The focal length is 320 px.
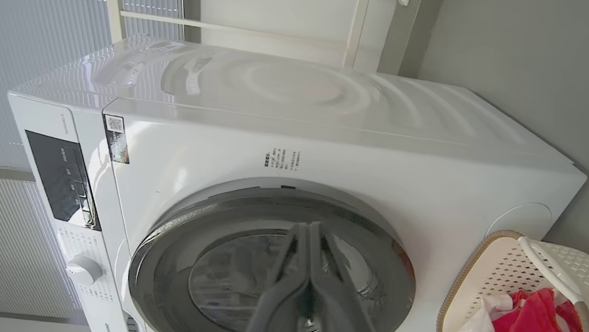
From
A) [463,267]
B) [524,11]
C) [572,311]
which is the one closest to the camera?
[572,311]

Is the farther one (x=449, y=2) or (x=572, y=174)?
(x=449, y=2)

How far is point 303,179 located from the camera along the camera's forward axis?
439 millimetres

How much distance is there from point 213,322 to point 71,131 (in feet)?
1.368

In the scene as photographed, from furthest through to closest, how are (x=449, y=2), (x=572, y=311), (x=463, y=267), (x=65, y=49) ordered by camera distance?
(x=65, y=49), (x=449, y=2), (x=463, y=267), (x=572, y=311)

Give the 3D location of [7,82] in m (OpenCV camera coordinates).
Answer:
(-1.172, -0.341, 1.288)

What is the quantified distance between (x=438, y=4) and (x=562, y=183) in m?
0.735

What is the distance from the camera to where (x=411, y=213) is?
1.550 ft

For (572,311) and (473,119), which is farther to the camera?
(473,119)

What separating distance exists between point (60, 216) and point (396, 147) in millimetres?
516

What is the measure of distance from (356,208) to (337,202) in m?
0.028

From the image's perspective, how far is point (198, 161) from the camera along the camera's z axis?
42.6 centimetres

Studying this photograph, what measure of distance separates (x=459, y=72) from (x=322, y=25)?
525 mm

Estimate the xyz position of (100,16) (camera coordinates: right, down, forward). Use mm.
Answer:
(-711, -545, 1181)

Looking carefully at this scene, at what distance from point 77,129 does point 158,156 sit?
0.103 metres

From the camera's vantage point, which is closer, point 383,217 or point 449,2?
point 383,217

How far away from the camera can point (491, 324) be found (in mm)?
478

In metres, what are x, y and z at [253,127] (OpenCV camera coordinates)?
(-0.054, -0.048, 0.414)

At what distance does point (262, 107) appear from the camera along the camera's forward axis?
0.476 m

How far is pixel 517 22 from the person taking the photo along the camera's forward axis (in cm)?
66.2

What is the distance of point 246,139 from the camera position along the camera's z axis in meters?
0.410

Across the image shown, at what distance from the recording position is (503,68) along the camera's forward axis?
0.686 metres

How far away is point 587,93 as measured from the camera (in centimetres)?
48.5
